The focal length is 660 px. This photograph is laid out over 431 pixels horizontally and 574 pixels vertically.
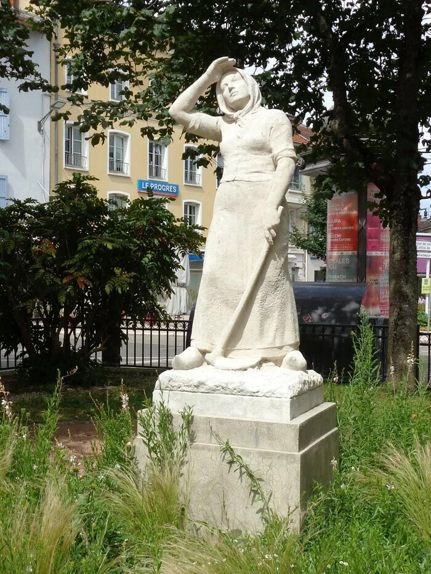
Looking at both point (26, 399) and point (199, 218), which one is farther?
point (199, 218)

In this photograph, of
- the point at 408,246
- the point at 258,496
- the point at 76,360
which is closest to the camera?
the point at 258,496

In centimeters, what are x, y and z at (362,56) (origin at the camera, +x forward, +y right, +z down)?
(987, 219, -344)

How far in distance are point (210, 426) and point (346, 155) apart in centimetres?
614

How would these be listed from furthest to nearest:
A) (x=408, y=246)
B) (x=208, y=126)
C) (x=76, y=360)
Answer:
(x=76, y=360)
(x=408, y=246)
(x=208, y=126)

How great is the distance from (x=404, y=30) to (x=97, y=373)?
23.3 feet

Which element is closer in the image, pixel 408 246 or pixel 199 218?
pixel 408 246

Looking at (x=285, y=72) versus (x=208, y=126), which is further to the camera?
(x=285, y=72)

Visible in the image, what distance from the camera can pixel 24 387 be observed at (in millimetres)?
10320

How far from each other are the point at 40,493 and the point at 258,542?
49.2 inches

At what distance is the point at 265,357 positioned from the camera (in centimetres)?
459

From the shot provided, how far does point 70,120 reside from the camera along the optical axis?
101 feet

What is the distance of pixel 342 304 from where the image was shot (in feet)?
38.1

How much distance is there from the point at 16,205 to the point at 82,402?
11.1 feet

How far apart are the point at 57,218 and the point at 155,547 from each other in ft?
26.5

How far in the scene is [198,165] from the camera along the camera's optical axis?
36.2 ft

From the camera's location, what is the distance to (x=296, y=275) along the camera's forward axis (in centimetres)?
4634

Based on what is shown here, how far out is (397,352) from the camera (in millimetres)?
9086

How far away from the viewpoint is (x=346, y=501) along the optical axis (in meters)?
4.30

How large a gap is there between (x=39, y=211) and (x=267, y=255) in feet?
22.9

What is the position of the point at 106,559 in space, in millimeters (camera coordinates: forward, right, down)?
(3422, -562, 1411)

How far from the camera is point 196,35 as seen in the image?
9719mm

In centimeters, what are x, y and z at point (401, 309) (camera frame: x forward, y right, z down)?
(908, 256, 31)
